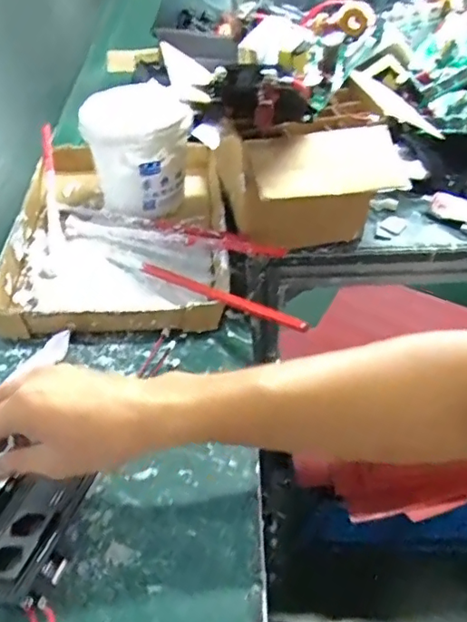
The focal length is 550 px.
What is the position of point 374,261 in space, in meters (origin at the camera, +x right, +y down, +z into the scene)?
(0.158, -0.056, 0.622)

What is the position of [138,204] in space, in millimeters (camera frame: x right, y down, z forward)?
(-116, -129, 653)

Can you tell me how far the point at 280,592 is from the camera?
1.081 meters

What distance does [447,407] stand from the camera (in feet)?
1.106

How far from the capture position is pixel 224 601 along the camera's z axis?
14.65 inches

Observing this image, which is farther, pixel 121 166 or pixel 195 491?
pixel 121 166

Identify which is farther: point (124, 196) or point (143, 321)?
point (124, 196)

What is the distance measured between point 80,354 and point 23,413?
18.9 cm

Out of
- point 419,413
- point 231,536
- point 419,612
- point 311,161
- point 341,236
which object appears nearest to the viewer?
point 419,413

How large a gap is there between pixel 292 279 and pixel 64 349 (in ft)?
0.950

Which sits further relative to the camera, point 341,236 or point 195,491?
point 341,236

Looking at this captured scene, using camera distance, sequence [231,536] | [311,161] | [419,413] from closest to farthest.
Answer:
[419,413], [231,536], [311,161]

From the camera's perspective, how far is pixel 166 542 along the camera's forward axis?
0.397 metres

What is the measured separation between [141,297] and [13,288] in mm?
140

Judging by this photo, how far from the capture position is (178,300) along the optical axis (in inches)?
21.73

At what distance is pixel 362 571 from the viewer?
3.503 ft

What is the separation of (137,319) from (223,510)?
0.195m

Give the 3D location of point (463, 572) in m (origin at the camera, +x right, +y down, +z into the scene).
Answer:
(0.415, 0.473, 1.023)

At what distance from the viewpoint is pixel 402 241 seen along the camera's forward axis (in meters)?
0.622

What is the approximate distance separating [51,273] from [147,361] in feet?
0.534

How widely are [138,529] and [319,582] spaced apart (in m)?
0.817

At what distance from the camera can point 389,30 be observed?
0.714 metres

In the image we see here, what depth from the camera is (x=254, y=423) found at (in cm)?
34.6
